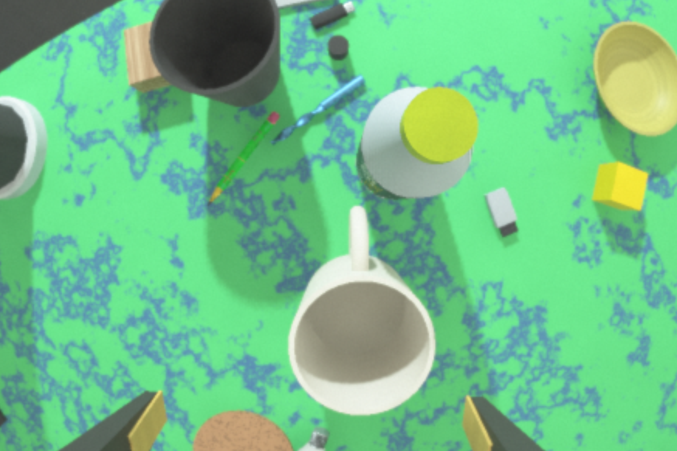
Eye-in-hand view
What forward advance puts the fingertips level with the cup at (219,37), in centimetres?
About 21.4 centimetres
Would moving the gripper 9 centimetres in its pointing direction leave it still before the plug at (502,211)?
Yes
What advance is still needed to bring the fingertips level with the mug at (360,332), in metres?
About 0.204 metres
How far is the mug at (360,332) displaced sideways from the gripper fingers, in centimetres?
Right 2.3 centimetres
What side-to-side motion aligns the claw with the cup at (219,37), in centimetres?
Left 8.2 centimetres
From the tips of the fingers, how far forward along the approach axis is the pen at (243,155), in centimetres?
About 21.7 centimetres
